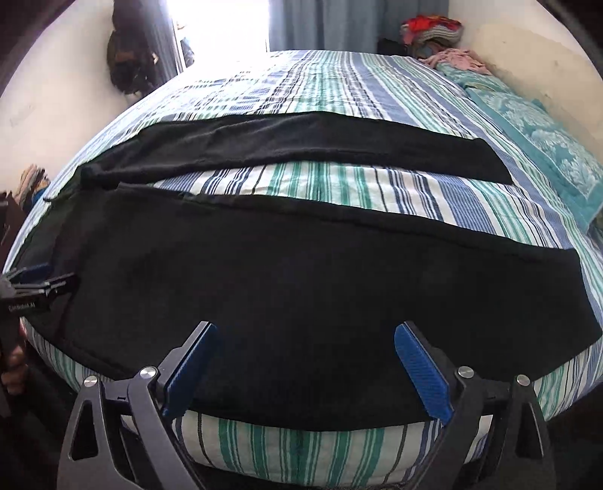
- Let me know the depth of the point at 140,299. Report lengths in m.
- 0.131 meters.
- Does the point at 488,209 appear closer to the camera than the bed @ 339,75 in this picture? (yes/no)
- Yes.
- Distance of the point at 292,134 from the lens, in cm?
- 27.6 centimeters.
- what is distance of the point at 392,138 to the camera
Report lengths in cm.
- 25.4 centimeters.
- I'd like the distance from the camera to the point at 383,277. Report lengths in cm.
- 13.9 centimeters.
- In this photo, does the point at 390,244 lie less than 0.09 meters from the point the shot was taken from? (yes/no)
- No.
